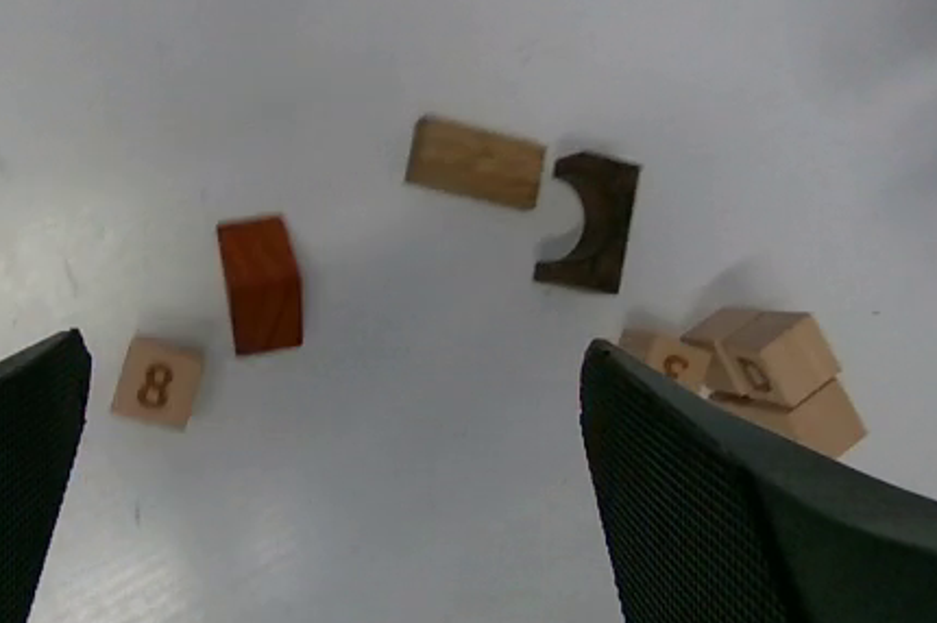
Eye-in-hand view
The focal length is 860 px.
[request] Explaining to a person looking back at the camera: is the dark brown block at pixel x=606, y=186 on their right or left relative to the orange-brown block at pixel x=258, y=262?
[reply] left
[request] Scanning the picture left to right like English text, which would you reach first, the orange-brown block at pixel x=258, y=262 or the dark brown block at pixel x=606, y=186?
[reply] the orange-brown block
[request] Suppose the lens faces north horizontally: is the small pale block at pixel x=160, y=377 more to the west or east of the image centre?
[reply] west
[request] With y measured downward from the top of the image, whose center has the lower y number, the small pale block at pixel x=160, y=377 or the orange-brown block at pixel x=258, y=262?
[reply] the orange-brown block
